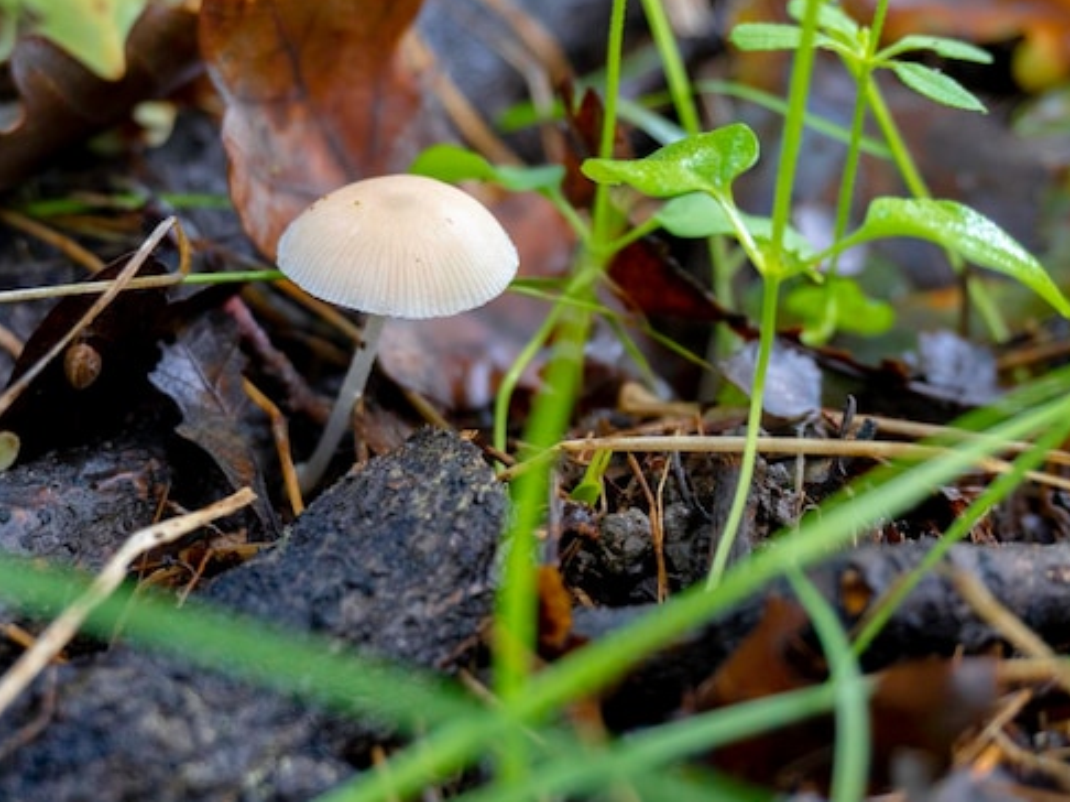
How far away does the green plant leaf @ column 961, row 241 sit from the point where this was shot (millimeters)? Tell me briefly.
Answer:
The green plant leaf @ column 961, row 241 has a depth from the camera of 164mm.
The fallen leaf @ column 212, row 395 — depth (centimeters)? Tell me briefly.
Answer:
In camera coordinates, the fallen leaf @ column 212, row 395 has a depth of 18.8cm.
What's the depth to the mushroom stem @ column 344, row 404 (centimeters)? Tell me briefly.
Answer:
The range from the camera to the mushroom stem @ column 344, row 404 is 19.0cm.
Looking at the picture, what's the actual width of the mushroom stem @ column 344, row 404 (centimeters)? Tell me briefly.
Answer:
Measured across, the mushroom stem @ column 344, row 404 comes to 0.2cm.
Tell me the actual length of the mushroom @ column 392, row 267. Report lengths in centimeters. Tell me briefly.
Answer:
The estimated length of the mushroom @ column 392, row 267 is 3.2cm.
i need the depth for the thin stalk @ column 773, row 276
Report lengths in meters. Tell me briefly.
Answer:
The camera sees the thin stalk @ column 773, row 276 at a depth of 0.166m.
